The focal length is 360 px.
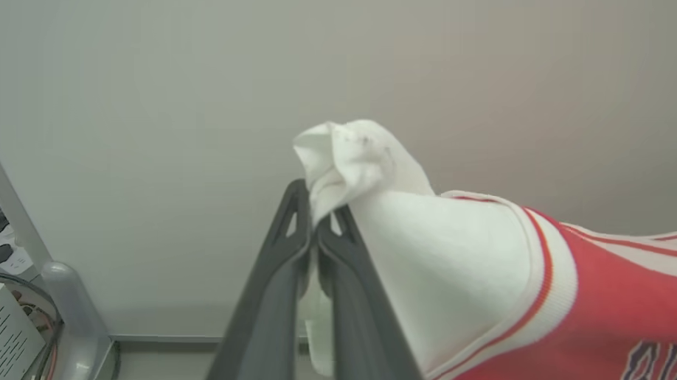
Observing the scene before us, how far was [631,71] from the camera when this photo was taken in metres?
0.31

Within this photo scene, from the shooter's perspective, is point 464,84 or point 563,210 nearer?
point 464,84

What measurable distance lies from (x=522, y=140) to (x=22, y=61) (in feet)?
1.41

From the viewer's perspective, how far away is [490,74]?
299 millimetres

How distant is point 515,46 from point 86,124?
0.36 meters

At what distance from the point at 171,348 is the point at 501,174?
1.677 feet

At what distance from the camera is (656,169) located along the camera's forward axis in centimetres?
37.9

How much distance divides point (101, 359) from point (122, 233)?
0.26 metres

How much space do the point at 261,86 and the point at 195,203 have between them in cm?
14.6

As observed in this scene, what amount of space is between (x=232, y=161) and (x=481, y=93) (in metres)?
0.22

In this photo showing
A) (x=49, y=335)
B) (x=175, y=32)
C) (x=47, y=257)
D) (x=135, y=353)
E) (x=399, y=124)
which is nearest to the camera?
(x=175, y=32)

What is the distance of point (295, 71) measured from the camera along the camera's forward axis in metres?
0.28

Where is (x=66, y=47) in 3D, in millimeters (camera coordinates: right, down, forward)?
(-212, -111, 249)

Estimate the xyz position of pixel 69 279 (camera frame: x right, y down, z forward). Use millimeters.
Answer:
(-326, 110, 407)

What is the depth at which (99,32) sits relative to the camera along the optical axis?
0.805 ft

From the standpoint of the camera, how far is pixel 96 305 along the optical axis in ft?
1.46

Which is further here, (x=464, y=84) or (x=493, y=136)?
(x=493, y=136)

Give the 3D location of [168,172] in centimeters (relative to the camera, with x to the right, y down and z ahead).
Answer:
(-16.3, -1.6, 32.9)

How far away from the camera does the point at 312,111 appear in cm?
30.4

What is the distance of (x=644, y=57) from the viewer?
0.994 ft

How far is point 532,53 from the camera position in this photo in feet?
0.96

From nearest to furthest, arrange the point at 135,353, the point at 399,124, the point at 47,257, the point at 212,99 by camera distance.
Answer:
the point at 212,99
the point at 399,124
the point at 47,257
the point at 135,353
